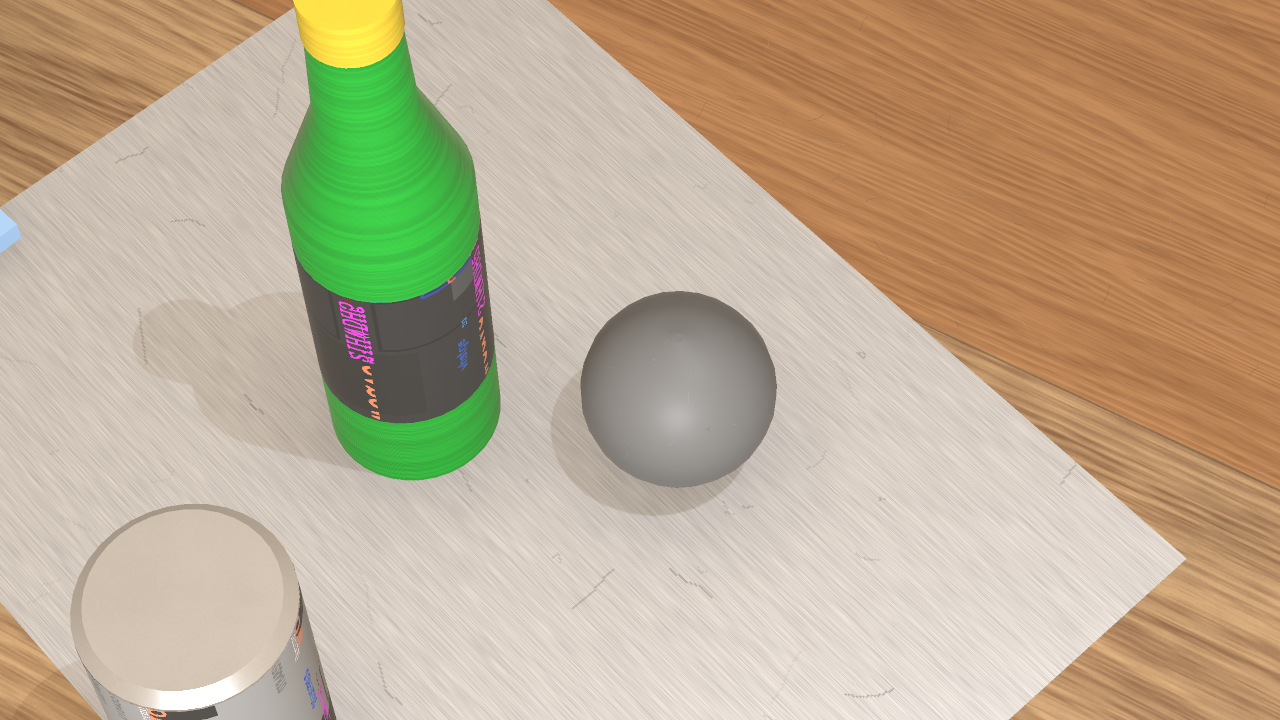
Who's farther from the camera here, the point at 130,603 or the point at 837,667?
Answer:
the point at 837,667
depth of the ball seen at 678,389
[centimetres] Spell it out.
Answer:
eighty-six centimetres
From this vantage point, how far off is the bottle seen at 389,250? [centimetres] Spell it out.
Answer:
seventy-nine centimetres
